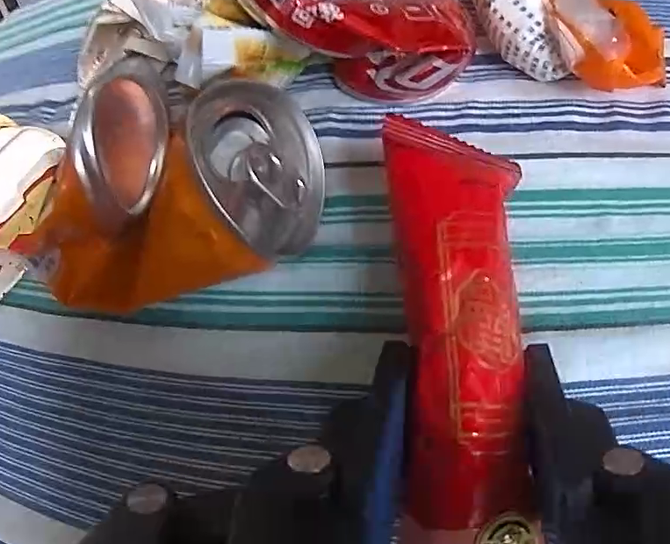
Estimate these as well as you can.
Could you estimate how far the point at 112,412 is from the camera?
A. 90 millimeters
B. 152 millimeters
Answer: B.
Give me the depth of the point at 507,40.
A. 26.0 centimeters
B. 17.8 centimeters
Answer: B.
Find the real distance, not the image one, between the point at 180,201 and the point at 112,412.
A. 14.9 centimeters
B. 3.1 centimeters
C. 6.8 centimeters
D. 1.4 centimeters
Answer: C.
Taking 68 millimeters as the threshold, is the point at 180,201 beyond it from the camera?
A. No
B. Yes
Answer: B.
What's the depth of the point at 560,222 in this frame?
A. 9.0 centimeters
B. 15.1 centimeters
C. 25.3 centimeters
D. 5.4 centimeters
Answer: B.
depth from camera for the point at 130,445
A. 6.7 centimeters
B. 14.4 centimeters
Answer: B.
